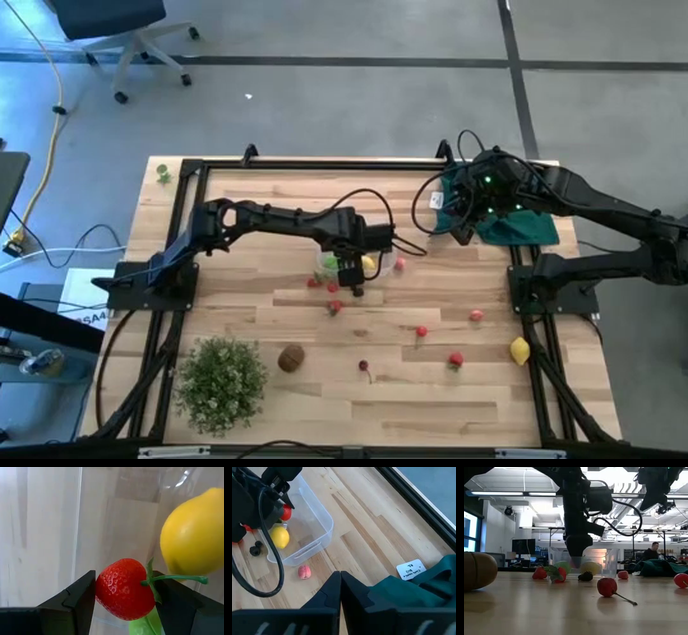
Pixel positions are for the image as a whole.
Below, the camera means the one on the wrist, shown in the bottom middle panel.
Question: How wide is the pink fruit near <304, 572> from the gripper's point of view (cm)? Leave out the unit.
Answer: 2.8

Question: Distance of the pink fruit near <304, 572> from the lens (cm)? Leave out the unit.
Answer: 33.0

